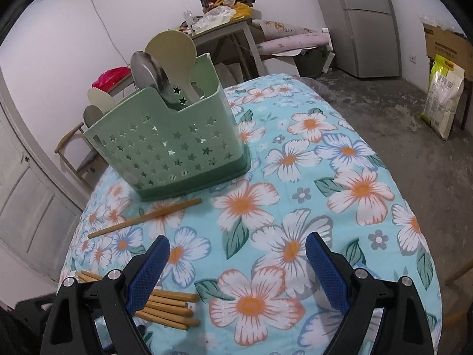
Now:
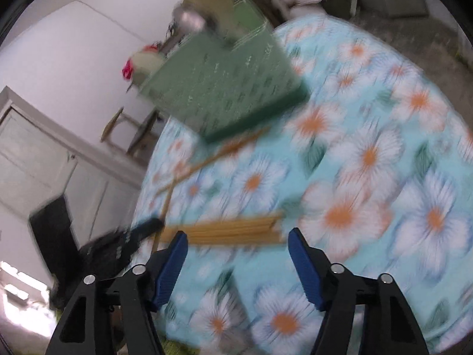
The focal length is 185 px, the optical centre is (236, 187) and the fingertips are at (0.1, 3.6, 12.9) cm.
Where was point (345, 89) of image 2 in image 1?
[286, 168]
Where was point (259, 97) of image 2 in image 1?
[196, 165]
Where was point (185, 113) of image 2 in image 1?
[124, 166]
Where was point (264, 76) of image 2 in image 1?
[204, 145]
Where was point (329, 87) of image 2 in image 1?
[270, 164]
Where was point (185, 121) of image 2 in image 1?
[123, 173]
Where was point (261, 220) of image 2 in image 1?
[176, 295]
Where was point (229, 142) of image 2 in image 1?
[161, 204]
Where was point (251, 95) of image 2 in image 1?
[188, 163]
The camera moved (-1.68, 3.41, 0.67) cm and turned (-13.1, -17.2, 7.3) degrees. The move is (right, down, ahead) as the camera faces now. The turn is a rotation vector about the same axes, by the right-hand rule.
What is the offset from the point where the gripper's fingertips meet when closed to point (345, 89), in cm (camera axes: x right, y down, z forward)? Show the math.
Same point in image 1: (286, 168)
Lens distortion: too large to triangulate
Depth by eye ≈ 15.0 cm
Right of the camera ≈ 11.6 cm
Down from the camera ≈ -10.4 cm
Offset = (right, down, depth) - fingertips = (11.6, -10.4, 15.0) - (0.1, 3.6, 12.9) = (11.5, -14.0, 2.1) cm
Between the fingers? no
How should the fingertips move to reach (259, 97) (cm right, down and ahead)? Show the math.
Same point in image 1: (196, 165)
Lens distortion: too large to triangulate
Depth by eye ≈ 19.6 cm
Right of the camera ≈ 2.8 cm
Down from the camera ≈ -10.5 cm
Offset = (right, down, depth) - fingertips = (2.8, -10.5, 19.6) - (0.1, 3.6, 12.9) = (2.7, -14.1, 6.7) cm
Between the fingers? no
